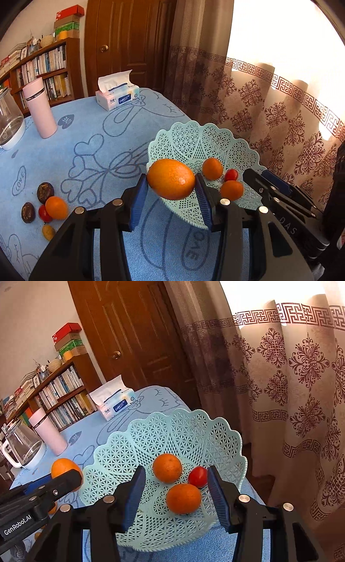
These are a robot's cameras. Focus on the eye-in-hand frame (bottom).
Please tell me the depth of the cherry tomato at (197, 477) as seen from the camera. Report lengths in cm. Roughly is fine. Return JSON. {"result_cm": 17}
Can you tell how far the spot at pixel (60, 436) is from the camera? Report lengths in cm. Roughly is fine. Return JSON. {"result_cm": 40}
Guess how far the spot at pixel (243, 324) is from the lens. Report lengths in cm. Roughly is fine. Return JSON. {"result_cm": 40}
